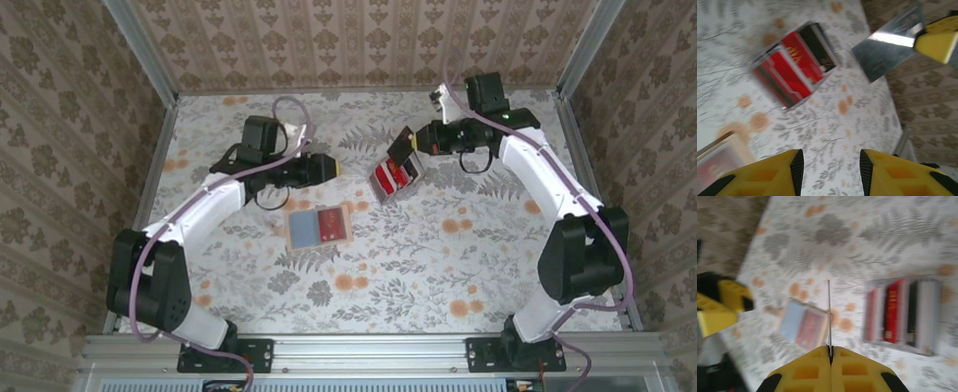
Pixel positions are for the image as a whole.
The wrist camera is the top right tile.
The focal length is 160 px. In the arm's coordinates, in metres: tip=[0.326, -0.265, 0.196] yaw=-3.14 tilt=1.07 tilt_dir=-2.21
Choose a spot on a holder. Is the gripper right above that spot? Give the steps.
Holder: at (721, 159)
Spot straight below the gripper: (734, 154)
Error right in the image ≈ -0.014 m
Error up in the image ≈ -0.006 m
Image right, in the arm's axes = (cos(yaw), sin(yaw)) = (cos(-3.14), sin(-3.14)) = (-1.000, -0.002)
Image up, in the arm's axes = (-sin(yaw), cos(yaw)) = (0.002, -1.000)
Move = error right × image right + error up × image up = -0.014 × (-1.000, -0.002) + (-0.006) × (0.002, -1.000) = (0.014, 0.006) m
Goal = tip + move = (0.326, -0.265) + (0.014, 0.006) = (0.340, -0.259) m
Distance to move = √(0.014² + 0.006²) = 0.015 m
Lined up (within 0.02 m)? 0.015 < 0.02, so yes
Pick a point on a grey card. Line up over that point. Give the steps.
Grey card: at (888, 51)
Spot straight below the gripper: (734, 154)
Error right in the image ≈ 0.087 m
Error up in the image ≈ 0.112 m
Image right, in the arm's axes = (cos(yaw), sin(yaw)) = (cos(-3.14), sin(-3.14)) = (-1.000, -0.002)
Image up, in the arm's axes = (-sin(yaw), cos(yaw)) = (0.002, -1.000)
Move = error right × image right + error up × image up = 0.087 × (-1.000, -0.002) + 0.112 × (0.002, -1.000) = (-0.087, -0.112) m
Goal = tip + move = (0.326, -0.265) + (-0.087, -0.112) = (0.239, -0.377) m
Distance to move = √((-0.087)² + (-0.112)²) = 0.142 m
Lined up already (within 0.02 m)? 0.142 ≥ 0.02, so no
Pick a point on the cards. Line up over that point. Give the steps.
Cards: at (795, 65)
Spot straight below the gripper: (734, 154)
Error right in the image ≈ 0.052 m
Error up in the image ≈ 0.134 m
Image right, in the arm's axes = (cos(yaw), sin(yaw)) = (cos(-3.14), sin(-3.14)) = (-1.000, -0.002)
Image up, in the arm's axes = (-sin(yaw), cos(yaw)) = (0.002, -1.000)
Move = error right × image right + error up × image up = 0.052 × (-1.000, -0.002) + 0.134 × (0.002, -1.000) = (-0.052, -0.134) m
Goal = tip + move = (0.326, -0.265) + (-0.052, -0.134) = (0.274, -0.399) m
Distance to move = √((-0.052)² + (-0.134)²) = 0.144 m
Lined up already (within 0.02 m)? 0.144 ≥ 0.02, so no
